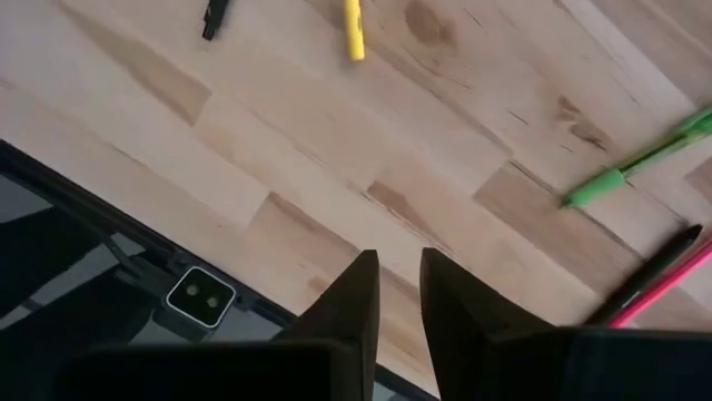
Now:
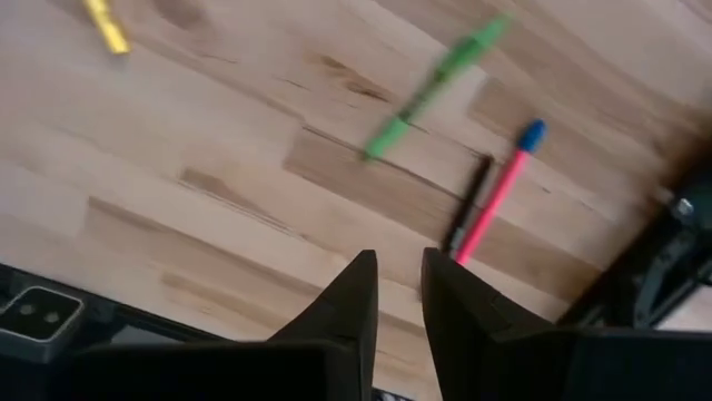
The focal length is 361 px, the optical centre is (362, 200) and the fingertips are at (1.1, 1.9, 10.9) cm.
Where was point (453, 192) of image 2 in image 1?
[640, 254]
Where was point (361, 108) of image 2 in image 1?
[577, 154]
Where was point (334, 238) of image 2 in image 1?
[495, 273]
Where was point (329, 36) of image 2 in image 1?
[574, 76]
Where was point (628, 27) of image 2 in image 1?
out of view
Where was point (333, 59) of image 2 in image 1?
[568, 101]
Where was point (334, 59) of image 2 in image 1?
[569, 101]
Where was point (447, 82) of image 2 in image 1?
[683, 145]
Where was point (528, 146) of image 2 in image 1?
out of view
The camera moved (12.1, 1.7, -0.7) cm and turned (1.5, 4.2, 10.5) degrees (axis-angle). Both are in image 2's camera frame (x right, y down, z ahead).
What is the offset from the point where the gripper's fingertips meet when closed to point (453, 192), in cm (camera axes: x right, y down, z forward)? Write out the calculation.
Same point in image 1: (640, 254)
Lens distortion: small
Corrected for the turn = (640, 254) rotated by (-1.5, -4.2, -10.5) degrees = (606, 214)
Disparity in x = 606 − 453 = 153 px
Pixels from centre = 606 − 362 = 244 px
Depth = (focal length × move right − pixels from centre × move ahead) / disparity = (361 × 12.1 − 244 × (-0.7)) / 153 = (4368.1 − (-170.8)) / 153 = 4538.9 / 153 = 29.7 cm
Right of the camera = (x − centre x) × depth / focal length = (453 − 362) × 29.7 / 361 = 7.5 cm
Down from the camera = (y − centre y) × depth / focal length = (192 − 200) × 29.7 / 361 = -0.7 cm
From the fingertips = (right, down, depth) − fingertips = (7.5, -0.7, 29.7) − (1.1, 1.9, 10.9) = (6.4, -2.6, 18.8) cm
Is that point where the fingertips would close? no
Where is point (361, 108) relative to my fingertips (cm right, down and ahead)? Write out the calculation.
Same point in image 1: (577, 154)
Lens distortion: small
Corrected for the turn = (577, 154) rotated by (-1.5, -4.2, -10.5) degrees = (531, 131)
Disparity in x = 531 − 361 = 170 px
Pixels from centre = 531 − 362 = 169 px
Depth = (focal length × move right − pixels from centre × move ahead) / disparity = (361 × 12.1 − 169 × (-0.7)) / 170 = (4368.1 − (-118.3)) / 170 = 4486.4 / 170 = 26.4 cm
Right of the camera = (x − centre x) × depth / focal length = (361 − 362) × 26.4 / 361 = -0.1 cm
Down from the camera = (y − centre y) × depth / focal length = (108 − 200) × 26.4 / 361 = -6.7 cm
From the fingertips = (right, down, depth) − fingertips = (-0.1, -6.7, 26.4) − (1.1, 1.9, 10.9) = (-1.2, -8.6, 15.5) cm
Is that point where the fingertips would close? no
